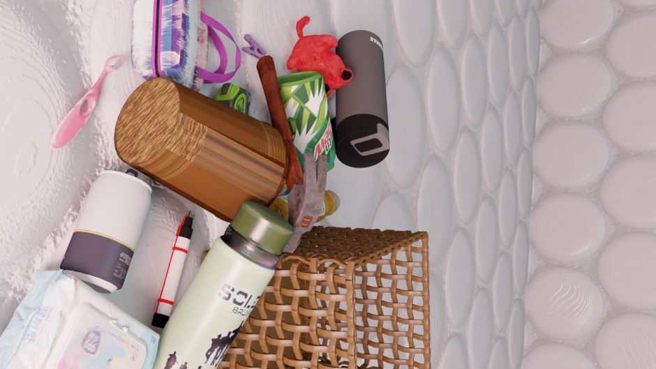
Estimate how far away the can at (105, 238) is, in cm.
65.4
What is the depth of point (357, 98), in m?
1.004
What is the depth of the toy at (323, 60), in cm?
101.8
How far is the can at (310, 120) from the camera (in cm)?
95.5
